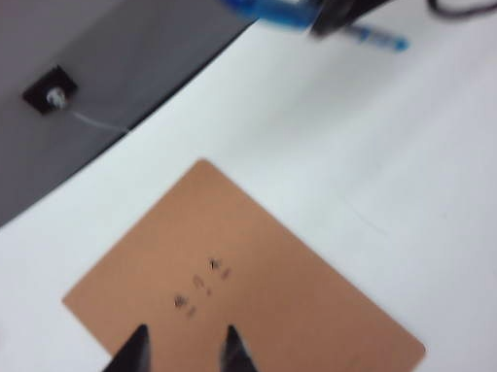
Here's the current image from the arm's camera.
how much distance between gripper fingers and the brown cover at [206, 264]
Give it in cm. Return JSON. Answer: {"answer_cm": 29.9}
